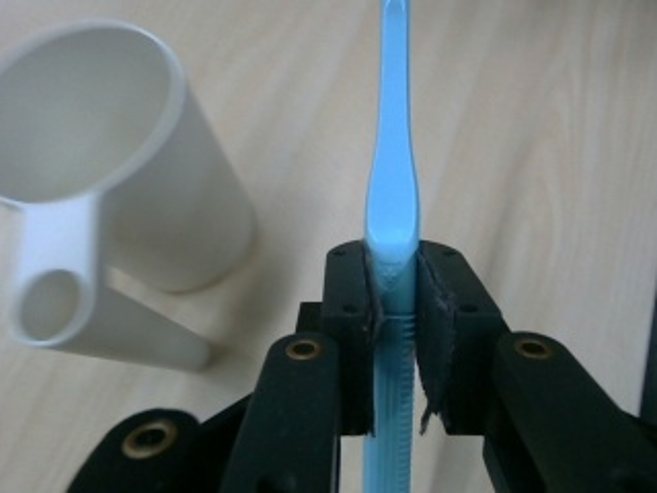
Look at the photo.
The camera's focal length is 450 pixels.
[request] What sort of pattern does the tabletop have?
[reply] It has a pale wood-grain pattern with soft, streaky lines.
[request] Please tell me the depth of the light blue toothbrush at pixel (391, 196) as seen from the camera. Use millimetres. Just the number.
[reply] 92
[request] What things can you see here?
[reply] There is a light blue toothbrush, a white cup with a narrow tube attached to its side, and a black gripper above a table.
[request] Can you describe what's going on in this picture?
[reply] A black two-fingered gripper is holding a light blue toothbrush upright in the view, over a pale wooden-looking surface. To the left is an empty white cup with a smaller tube joined to its side, slightly out of focus.
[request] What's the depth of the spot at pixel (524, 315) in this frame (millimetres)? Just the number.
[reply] 198
